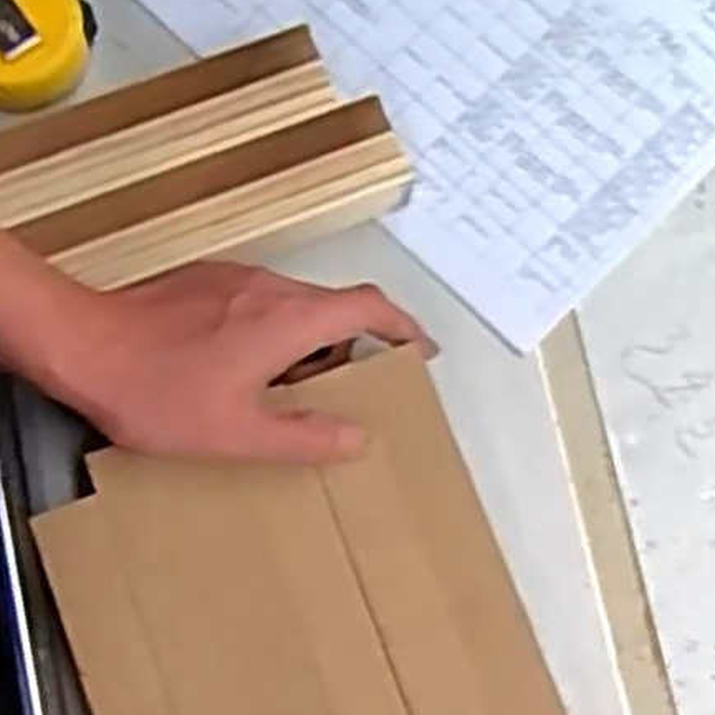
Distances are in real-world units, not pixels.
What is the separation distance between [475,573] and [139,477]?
0.150 metres

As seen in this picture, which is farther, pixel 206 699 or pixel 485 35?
pixel 485 35

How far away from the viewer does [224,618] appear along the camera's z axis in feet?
1.756

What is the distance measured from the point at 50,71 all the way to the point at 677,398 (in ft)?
1.090

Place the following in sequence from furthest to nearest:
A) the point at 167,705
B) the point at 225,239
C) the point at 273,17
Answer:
the point at 273,17, the point at 225,239, the point at 167,705

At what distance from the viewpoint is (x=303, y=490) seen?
0.549 metres

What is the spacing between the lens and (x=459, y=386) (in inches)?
23.76

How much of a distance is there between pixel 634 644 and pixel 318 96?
0.958 feet

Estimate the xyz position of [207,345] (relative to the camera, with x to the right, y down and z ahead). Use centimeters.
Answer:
(-6.1, -0.5, 52.9)

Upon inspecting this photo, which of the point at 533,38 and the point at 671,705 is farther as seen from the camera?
the point at 533,38

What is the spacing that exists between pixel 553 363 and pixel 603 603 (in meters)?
0.116

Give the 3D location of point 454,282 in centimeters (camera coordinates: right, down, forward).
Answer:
(4.6, -3.5, 62.5)

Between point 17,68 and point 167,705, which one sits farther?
point 17,68

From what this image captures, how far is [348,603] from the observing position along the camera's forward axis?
54.0 centimetres

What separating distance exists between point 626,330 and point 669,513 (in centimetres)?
9.0

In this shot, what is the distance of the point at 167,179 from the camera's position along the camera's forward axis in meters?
0.611

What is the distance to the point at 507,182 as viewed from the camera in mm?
641

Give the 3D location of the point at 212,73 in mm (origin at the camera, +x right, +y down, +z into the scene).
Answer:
(-69, -133, 630)

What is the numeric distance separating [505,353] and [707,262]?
0.361ft

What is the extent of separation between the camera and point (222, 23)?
65.9 cm

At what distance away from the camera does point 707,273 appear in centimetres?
63.1

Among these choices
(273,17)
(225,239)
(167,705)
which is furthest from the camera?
(273,17)

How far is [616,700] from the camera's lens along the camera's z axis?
1.850 feet
